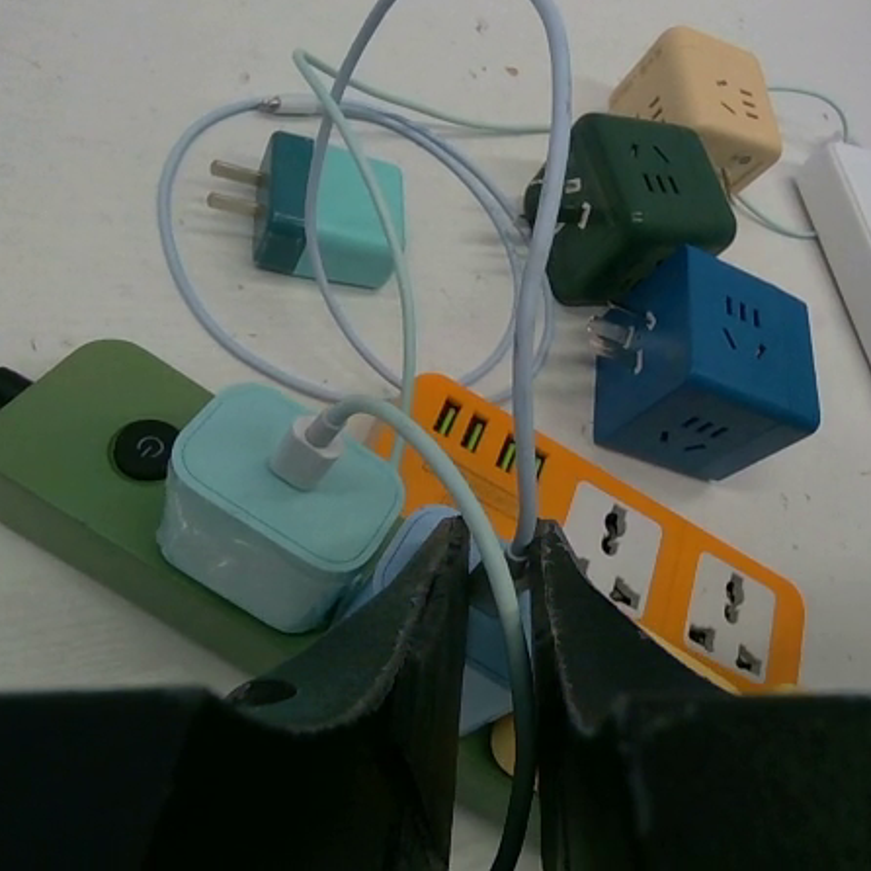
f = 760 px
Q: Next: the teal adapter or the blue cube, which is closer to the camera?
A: teal adapter
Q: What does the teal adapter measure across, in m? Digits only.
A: 0.043
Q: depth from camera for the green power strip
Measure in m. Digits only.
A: 0.173
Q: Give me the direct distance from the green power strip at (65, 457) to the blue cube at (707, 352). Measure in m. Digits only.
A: 0.184
